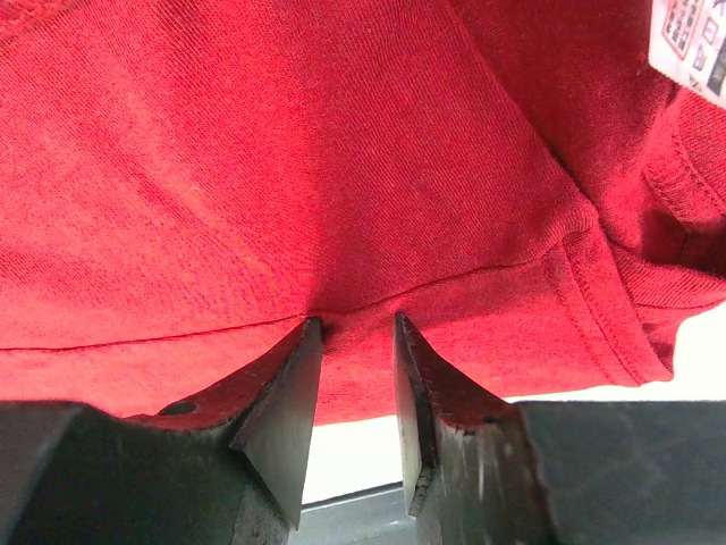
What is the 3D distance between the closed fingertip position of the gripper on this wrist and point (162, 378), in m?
0.079

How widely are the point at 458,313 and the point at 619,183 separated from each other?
59mm

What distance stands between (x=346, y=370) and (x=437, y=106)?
3.98 inches

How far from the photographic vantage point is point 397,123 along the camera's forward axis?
102 mm

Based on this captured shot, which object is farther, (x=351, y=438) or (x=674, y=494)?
(x=351, y=438)

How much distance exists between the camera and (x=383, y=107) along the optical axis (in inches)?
3.90

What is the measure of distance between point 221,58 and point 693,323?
177 millimetres

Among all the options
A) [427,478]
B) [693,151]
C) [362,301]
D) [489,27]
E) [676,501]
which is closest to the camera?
[676,501]

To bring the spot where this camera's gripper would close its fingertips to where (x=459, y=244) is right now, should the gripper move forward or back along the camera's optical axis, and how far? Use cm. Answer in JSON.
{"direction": "back", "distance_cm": 2.3}

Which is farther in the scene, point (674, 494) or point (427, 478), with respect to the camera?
point (427, 478)

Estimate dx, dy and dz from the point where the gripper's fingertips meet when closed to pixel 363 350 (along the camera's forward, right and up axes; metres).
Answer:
(0.007, 0.002, -0.009)

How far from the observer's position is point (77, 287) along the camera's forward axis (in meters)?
0.129

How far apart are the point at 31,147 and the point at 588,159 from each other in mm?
131

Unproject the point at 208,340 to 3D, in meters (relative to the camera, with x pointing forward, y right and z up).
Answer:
(0.150, -0.055, -0.023)

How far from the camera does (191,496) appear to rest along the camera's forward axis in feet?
0.181

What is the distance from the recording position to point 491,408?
0.243ft

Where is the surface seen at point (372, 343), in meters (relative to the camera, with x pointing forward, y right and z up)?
(0.154, 0.000, -0.025)

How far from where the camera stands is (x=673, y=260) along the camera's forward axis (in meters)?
0.133

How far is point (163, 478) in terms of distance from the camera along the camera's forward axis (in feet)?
0.160

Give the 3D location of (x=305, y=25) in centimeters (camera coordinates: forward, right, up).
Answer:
(8.6, -1.3, 4.8)

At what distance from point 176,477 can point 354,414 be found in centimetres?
13.6

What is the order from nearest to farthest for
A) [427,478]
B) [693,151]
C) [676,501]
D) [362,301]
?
1. [676,501]
2. [427,478]
3. [693,151]
4. [362,301]

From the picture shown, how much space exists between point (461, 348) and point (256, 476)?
0.098 m

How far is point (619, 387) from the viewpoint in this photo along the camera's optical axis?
0.640 feet

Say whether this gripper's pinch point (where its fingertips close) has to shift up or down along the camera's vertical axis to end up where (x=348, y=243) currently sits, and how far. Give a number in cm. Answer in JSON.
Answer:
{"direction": "up", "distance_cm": 2.6}

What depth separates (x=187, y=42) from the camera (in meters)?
0.087

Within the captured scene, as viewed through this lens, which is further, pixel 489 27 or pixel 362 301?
pixel 362 301
